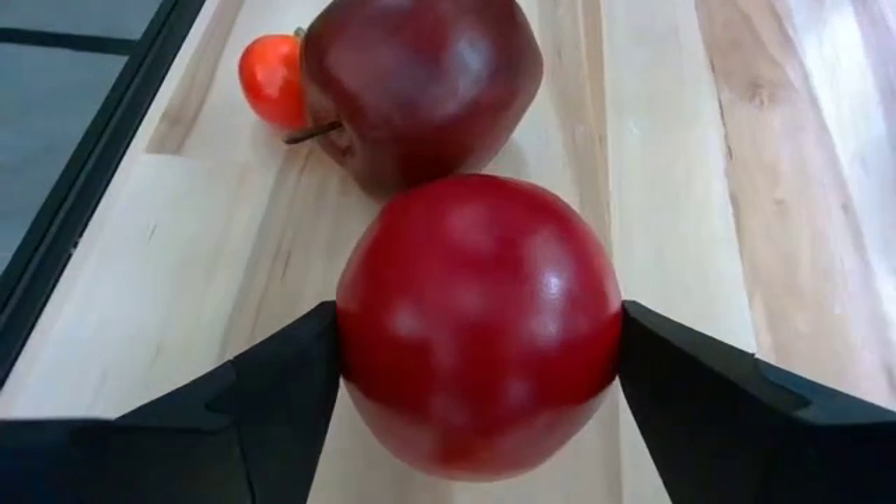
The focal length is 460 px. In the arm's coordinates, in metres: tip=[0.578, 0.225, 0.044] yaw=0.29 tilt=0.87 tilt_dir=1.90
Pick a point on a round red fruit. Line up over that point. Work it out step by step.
Round red fruit: at (476, 322)
Spot straight below the gripper: (489, 326)
Offset right in the image ≈ -0.004 m
Offset up in the image ≈ -0.009 m
Image right, in the arm's axes = (cos(yaw), sin(yaw)) = (cos(0.29), sin(0.29)) = (0.958, 0.286)
Image up, in the arm's axes = (-sin(yaw), cos(yaw)) = (-0.286, 0.958)
Move = offset right × image right + offset up × image up = -0.004 × (0.958, 0.286) + (-0.009) × (-0.286, 0.958) = (-0.001, -0.010) m
Goal = tip + move = (0.578, 0.225) + (-0.001, -0.010) = (0.577, 0.215) m
Length of the move = √((-0.001)² + (-0.010)²) = 0.010 m
Already lined up (within 0.02 m)? 0.010 < 0.02, so yes
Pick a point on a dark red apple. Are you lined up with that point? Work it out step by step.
Dark red apple: at (422, 84)
Spot straight below the gripper: (489, 326)
Offset right in the image ≈ -0.016 m
Offset up in the image ≈ 0.059 m
Image right, in the arm's axes = (cos(yaw), sin(yaw)) = (cos(0.29), sin(0.29)) = (0.958, 0.286)
Image up, in the arm's axes = (-sin(yaw), cos(yaw)) = (-0.286, 0.958)
Move = offset right × image right + offset up × image up = -0.016 × (0.958, 0.286) + 0.059 × (-0.286, 0.958) = (-0.032, 0.052) m
Goal = tip + move = (0.578, 0.225) + (-0.032, 0.052) = (0.546, 0.277) m
Length of the move = √((-0.032)² + 0.052²) = 0.061 m
Lined up (within 0.02 m)? 0.061 ≥ 0.02, so no
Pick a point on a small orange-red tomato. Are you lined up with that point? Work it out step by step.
Small orange-red tomato: at (269, 76)
Spot straight below the gripper: (489, 326)
Offset right in the image ≈ -0.072 m
Offset up in the image ≈ 0.090 m
Image right, in the arm's axes = (cos(yaw), sin(yaw)) = (cos(0.29), sin(0.29)) = (0.958, 0.286)
Image up, in the arm's axes = (-sin(yaw), cos(yaw)) = (-0.286, 0.958)
Move = offset right × image right + offset up × image up = -0.072 × (0.958, 0.286) + 0.090 × (-0.286, 0.958) = (-0.095, 0.066) m
Goal = tip + move = (0.578, 0.225) + (-0.095, 0.066) = (0.483, 0.291) m
Length of the move = √((-0.095)² + 0.066²) = 0.116 m
Lined up (within 0.02 m)? 0.116 ≥ 0.02, so no
